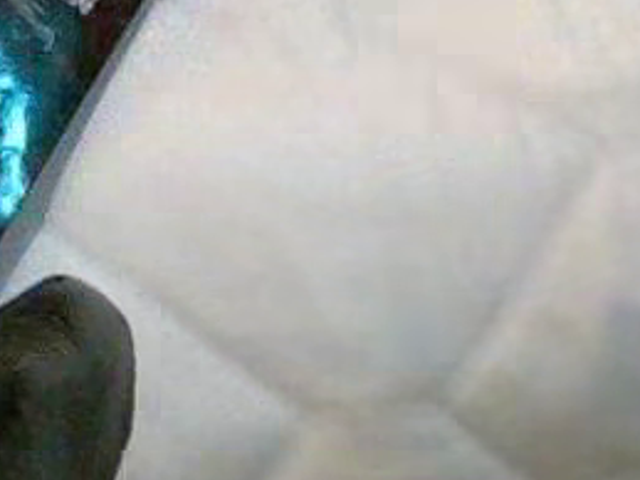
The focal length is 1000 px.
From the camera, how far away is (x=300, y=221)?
0.834 ft

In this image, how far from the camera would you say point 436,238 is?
0.840 ft

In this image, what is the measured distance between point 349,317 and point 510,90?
7.8 centimetres

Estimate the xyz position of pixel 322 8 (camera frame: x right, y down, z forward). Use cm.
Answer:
(0.1, -6.6, 28.5)

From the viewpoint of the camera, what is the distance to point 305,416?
25.1 centimetres

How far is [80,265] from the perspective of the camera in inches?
9.67

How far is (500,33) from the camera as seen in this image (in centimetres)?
28.1

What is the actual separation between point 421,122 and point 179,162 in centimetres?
6.4

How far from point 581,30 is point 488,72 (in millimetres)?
33

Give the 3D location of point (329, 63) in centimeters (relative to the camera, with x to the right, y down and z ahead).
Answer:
(0.3, -4.8, 27.4)

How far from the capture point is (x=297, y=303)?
0.821ft

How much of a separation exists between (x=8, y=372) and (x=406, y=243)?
18.3 centimetres

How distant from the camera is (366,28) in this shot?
0.923ft

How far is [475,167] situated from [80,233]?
10.2 centimetres

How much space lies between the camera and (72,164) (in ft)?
0.84

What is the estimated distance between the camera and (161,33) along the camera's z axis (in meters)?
0.28

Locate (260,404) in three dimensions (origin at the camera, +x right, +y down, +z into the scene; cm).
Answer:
(-1.5, 4.1, 24.9)

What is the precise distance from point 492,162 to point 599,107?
3.5cm
